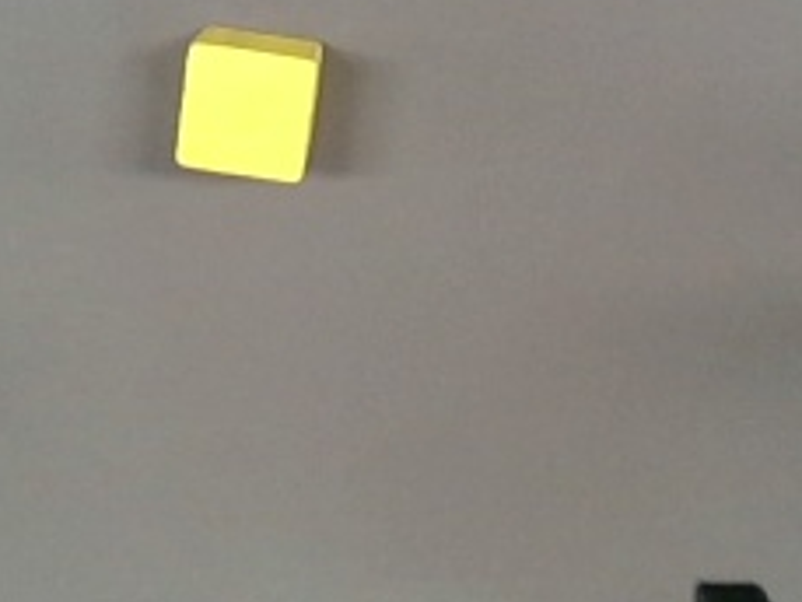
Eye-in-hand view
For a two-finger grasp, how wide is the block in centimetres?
5.3
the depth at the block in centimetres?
52.4
